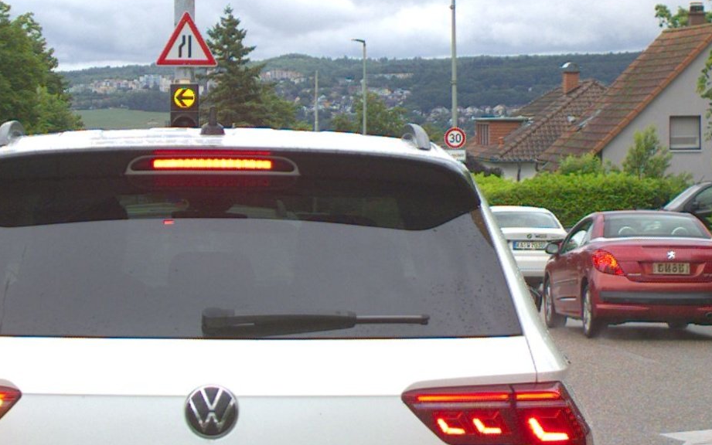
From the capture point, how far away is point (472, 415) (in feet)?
18.1

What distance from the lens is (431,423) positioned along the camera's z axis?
17.8ft

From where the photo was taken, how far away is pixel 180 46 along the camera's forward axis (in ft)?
115

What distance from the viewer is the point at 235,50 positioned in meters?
35.5

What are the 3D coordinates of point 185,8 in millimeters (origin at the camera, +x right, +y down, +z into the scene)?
(-2278, -2844, 35285)

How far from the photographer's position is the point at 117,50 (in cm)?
3538

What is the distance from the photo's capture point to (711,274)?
27.8m

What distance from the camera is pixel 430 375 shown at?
546 cm

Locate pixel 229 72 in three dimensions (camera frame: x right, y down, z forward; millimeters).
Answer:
(-1685, -2001, 35442)

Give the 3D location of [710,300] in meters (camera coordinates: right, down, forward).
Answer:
(3.69, 0.80, 27.72)

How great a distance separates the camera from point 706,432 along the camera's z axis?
17018 millimetres

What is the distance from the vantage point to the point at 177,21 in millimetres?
35221
